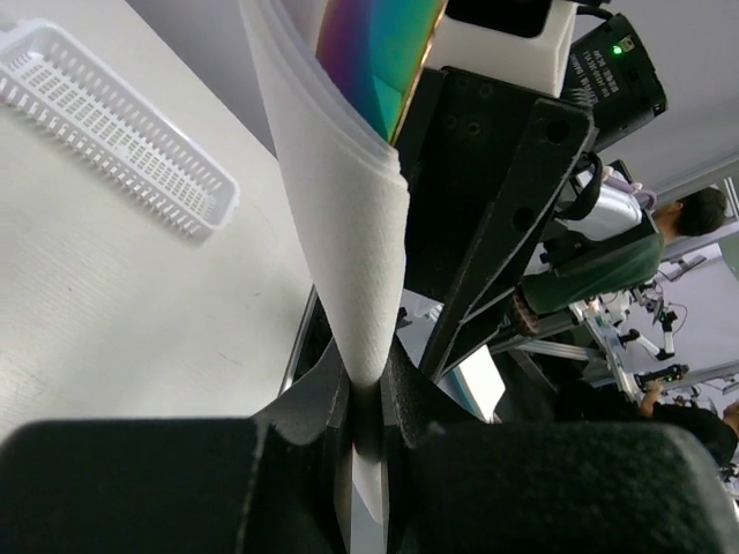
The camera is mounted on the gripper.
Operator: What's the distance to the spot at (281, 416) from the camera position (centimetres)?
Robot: 7.7 cm
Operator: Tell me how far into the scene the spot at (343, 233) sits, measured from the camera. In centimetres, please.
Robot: 8.5 cm
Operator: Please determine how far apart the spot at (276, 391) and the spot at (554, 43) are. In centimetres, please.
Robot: 50.0 cm
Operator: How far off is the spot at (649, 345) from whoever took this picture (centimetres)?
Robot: 341.7 cm
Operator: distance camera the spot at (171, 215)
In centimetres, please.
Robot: 53.7 cm
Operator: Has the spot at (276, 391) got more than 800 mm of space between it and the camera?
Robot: no
